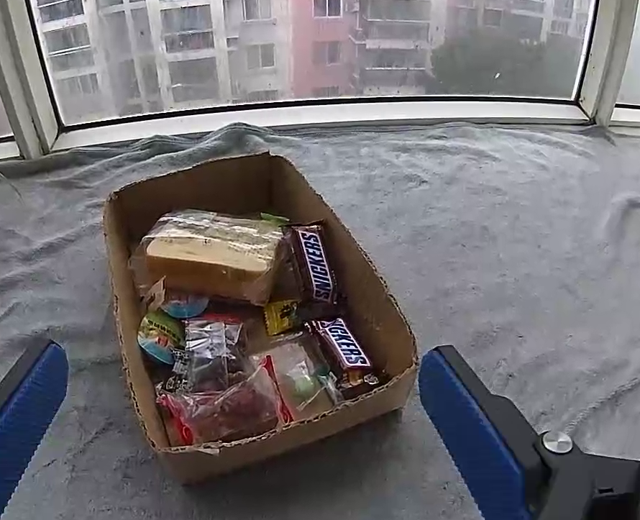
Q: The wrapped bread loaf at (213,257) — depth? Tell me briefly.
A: Estimated at 0.32 meters.
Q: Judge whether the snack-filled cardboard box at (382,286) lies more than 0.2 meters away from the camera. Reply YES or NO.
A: YES
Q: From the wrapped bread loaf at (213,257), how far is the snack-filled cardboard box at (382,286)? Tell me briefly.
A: My estimate is 0.13 meters.
